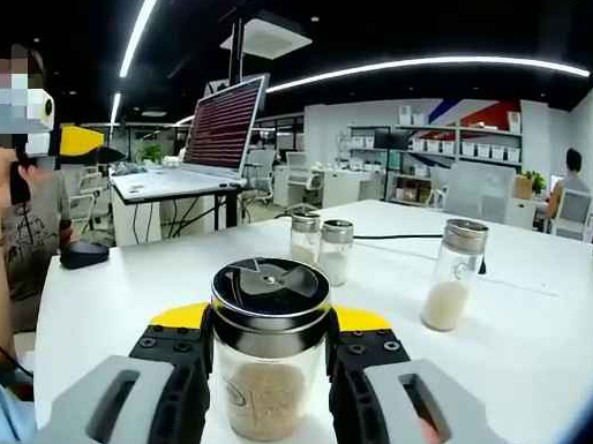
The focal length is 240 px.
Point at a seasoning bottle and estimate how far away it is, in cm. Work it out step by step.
Pixel: (336, 239)
Edge pixels: (320, 251), (349, 254)
Apparent size = sqrt((349 - 320)^2 + (254 - 251)^2) = 29 px
Physical size ≈ 4.1 cm
Depth = focal length * physical size / apparent size = 240 * 4.1 / 29 = 33.9 cm
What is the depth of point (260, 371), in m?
0.084
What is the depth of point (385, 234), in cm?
56.6
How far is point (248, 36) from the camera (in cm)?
254.0
